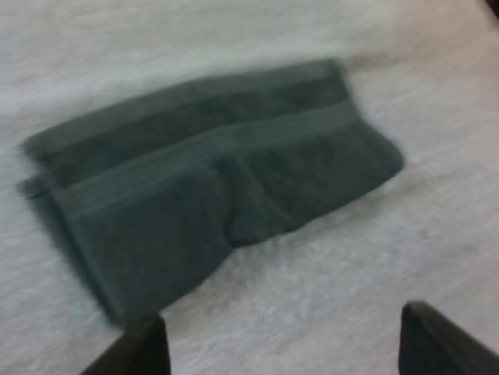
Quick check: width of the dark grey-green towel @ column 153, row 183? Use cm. 14cm
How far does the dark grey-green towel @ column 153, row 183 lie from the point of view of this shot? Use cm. 34cm
